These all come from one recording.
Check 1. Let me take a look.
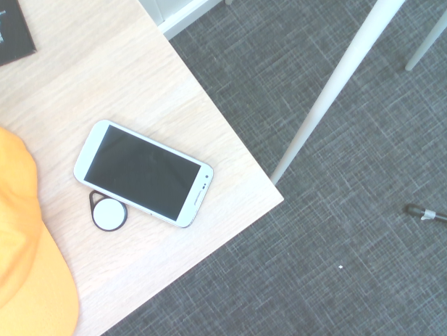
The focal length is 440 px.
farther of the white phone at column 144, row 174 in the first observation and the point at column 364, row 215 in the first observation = point at column 364, row 215 in the first observation
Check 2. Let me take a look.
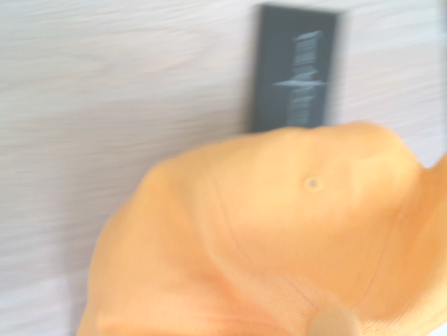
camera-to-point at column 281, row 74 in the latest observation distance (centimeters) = 29.8
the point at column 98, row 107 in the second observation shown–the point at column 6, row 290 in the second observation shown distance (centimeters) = 12.1
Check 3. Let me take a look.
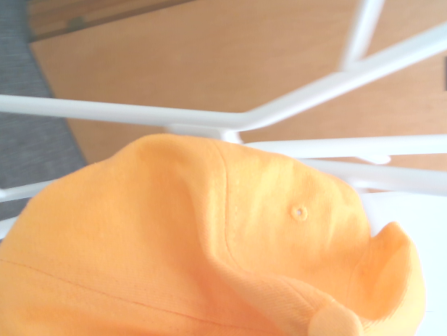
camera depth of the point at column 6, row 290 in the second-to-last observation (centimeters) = 26.2
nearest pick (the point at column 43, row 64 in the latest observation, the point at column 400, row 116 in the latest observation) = point at column 400, row 116 in the latest observation
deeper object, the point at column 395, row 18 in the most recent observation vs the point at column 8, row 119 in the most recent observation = point at column 8, row 119 in the most recent observation
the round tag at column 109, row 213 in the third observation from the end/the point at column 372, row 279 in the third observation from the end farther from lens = point at column 372, row 279 in the third observation from the end
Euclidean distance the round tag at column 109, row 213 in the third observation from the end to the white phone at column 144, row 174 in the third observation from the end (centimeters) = 5.2
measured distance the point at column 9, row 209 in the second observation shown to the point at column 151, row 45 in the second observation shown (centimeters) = 13.0
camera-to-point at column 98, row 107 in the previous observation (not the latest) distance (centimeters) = 27.0
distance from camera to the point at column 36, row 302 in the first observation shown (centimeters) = 43.2
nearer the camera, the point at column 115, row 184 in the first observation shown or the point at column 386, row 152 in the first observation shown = point at column 115, row 184 in the first observation shown
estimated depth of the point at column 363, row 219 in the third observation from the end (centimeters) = 119.4
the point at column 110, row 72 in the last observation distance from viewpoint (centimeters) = 154.8
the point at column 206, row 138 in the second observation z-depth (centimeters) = 29.1
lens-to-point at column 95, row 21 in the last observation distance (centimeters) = 153.3
